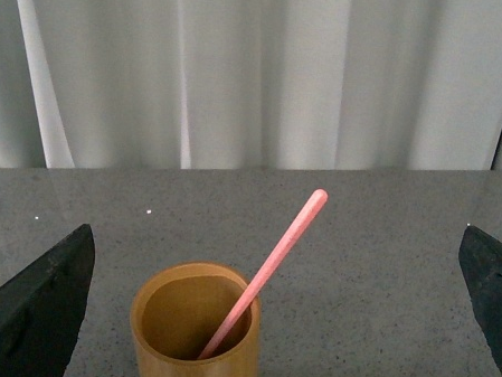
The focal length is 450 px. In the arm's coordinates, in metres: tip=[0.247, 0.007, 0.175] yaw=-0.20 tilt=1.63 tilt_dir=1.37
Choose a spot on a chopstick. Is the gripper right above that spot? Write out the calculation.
Chopstick: pixel (265, 272)
Spot straight below the gripper: below the image
Error right in the image ≈ 0.009 m
Error up in the image ≈ 0.130 m
Image right, in the arm's axes = (cos(yaw), sin(yaw)) = (cos(-0.20), sin(-0.20)) = (0.980, -0.199)
Image up, in the arm's axes = (-sin(yaw), cos(yaw)) = (0.199, 0.980)
Move = error right × image right + error up × image up = 0.009 × (0.980, -0.199) + 0.130 × (0.199, 0.980) = (0.035, 0.126) m
Target = tip + move = (0.247, 0.007) + (0.035, 0.126) = (0.282, 0.133) m
Length of the move = √(0.035² + 0.126²) = 0.131 m
Lined up (within 0.02 m)? 0.131 ≥ 0.02, so no
